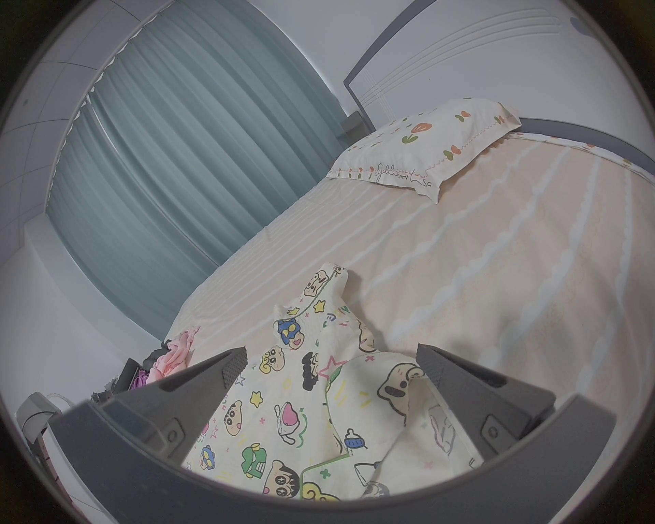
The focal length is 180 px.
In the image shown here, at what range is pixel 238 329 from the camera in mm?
365

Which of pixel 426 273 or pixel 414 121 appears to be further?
pixel 414 121

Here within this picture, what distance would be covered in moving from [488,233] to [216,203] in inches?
62.30

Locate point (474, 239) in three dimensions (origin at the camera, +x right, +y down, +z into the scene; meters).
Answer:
(0.179, -0.028, 0.176)

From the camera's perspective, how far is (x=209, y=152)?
104.2 centimetres

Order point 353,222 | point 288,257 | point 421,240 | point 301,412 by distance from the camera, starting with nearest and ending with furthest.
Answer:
point 301,412, point 421,240, point 353,222, point 288,257

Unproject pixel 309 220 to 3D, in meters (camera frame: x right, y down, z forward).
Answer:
(-0.063, -0.147, 0.603)

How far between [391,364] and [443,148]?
371mm

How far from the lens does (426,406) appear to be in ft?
0.339

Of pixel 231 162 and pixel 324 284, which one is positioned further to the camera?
pixel 231 162

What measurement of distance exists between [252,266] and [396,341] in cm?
60.3

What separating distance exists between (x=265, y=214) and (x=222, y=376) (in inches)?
57.24

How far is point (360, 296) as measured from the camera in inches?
9.08

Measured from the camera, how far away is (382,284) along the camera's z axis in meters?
0.222

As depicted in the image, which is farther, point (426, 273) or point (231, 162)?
point (231, 162)

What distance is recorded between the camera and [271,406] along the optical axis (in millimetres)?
173

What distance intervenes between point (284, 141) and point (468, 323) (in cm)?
147.7

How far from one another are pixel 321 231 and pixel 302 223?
192mm

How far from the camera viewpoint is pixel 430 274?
0.187 metres

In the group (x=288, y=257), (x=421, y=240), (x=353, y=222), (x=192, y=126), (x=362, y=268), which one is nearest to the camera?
(x=421, y=240)

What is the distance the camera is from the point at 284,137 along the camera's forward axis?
1.146 m

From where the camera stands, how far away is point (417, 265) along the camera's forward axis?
8.17 inches

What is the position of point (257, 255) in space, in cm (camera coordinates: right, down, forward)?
(-29.8, -3.2, 72.2)
